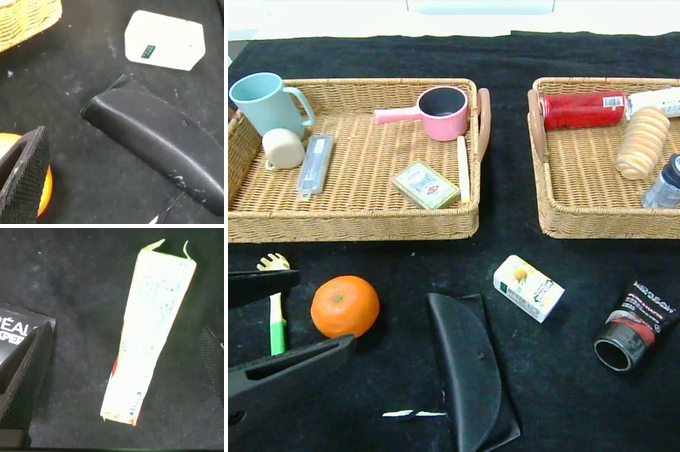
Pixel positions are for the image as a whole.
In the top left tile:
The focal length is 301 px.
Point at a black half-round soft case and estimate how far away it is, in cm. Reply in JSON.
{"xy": [164, 151], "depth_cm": 28.1}
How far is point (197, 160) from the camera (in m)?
0.285
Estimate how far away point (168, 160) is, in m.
0.284
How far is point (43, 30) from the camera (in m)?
0.315
